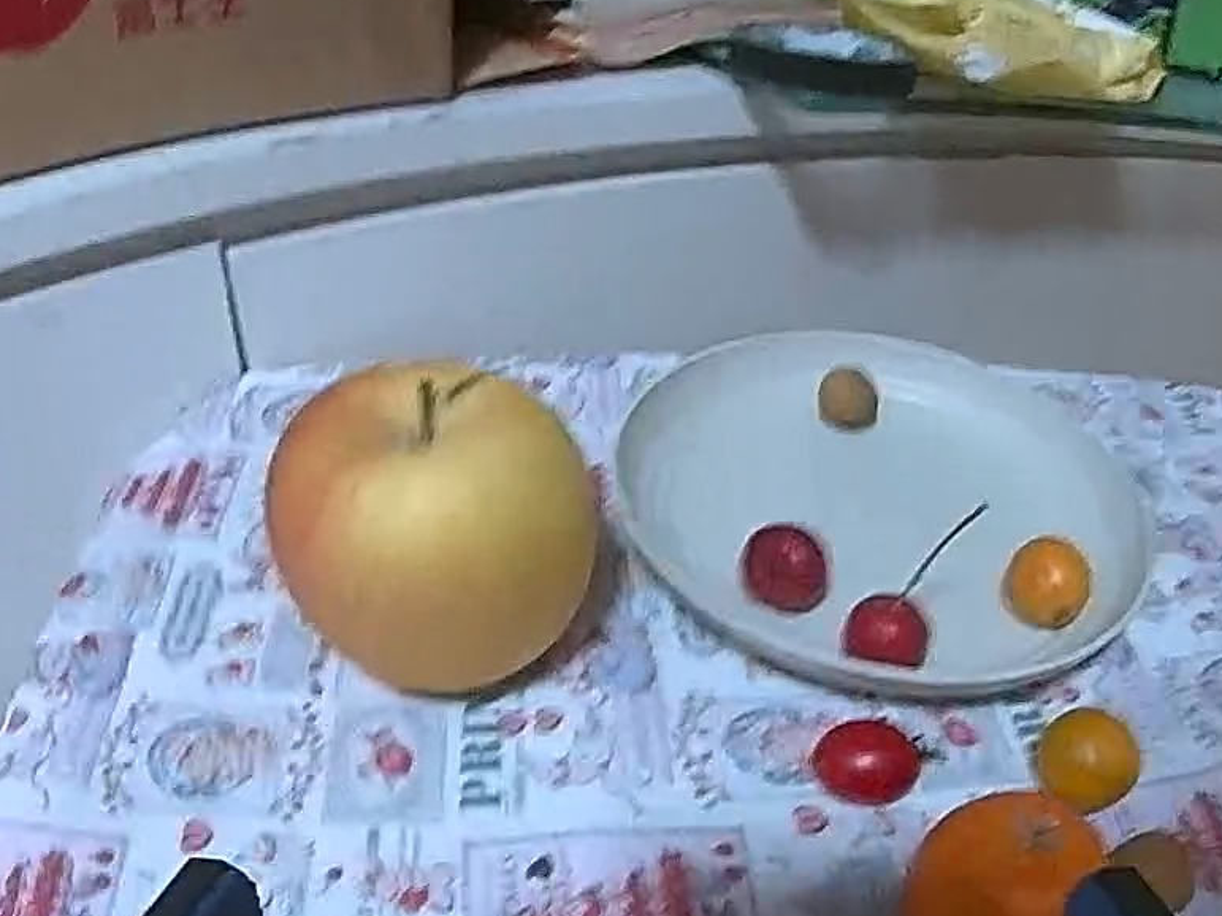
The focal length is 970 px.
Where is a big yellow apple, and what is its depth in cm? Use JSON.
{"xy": [430, 525], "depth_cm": 22.9}
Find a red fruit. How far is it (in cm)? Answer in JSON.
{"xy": [866, 763], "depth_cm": 25.1}
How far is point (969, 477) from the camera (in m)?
0.364
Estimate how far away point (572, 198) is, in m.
0.422
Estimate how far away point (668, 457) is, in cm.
35.4
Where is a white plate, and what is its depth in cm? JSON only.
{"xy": [739, 454], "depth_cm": 36.4}
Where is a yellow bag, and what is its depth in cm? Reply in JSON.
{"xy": [992, 26], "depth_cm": 38.8}
